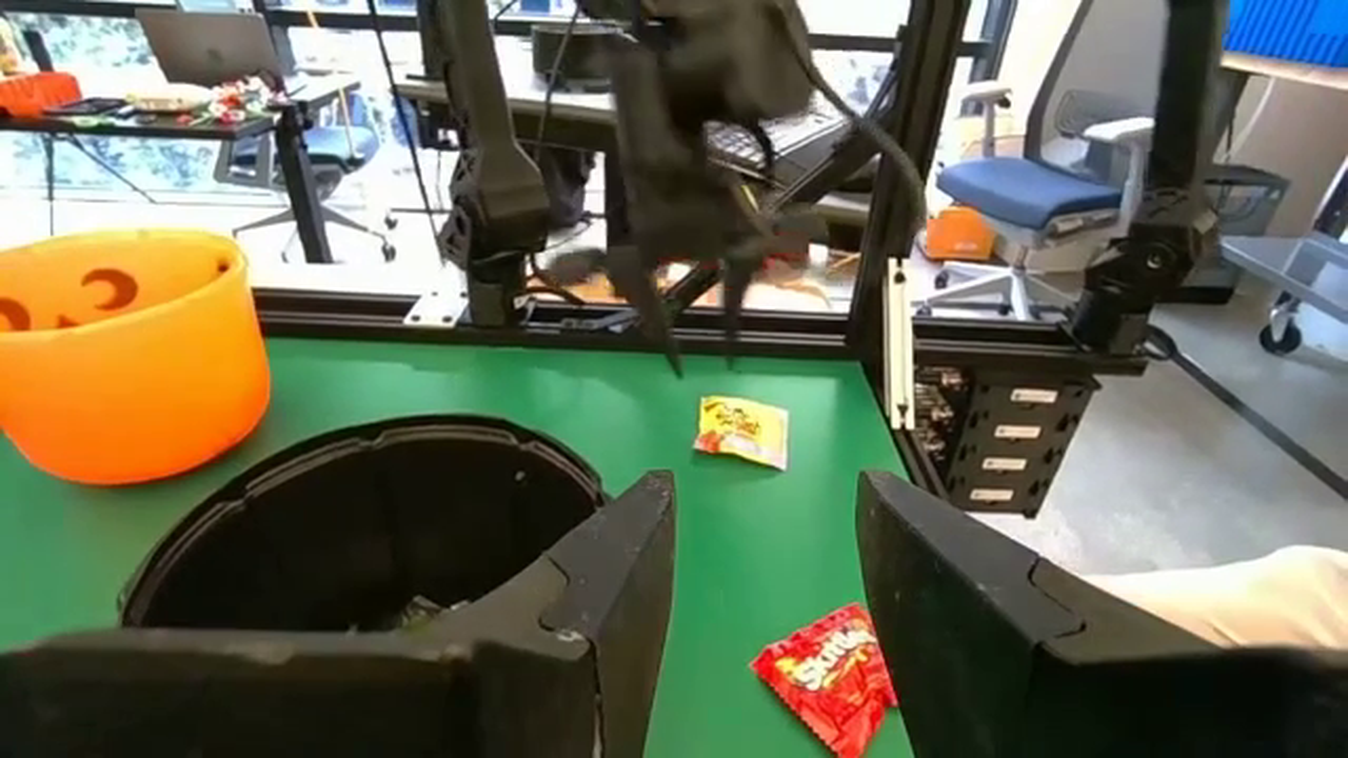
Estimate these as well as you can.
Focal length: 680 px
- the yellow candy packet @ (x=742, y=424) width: 3 in
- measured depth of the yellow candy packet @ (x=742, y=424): 22 in
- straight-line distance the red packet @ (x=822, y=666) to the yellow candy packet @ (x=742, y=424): 9 in
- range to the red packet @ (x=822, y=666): 14 in
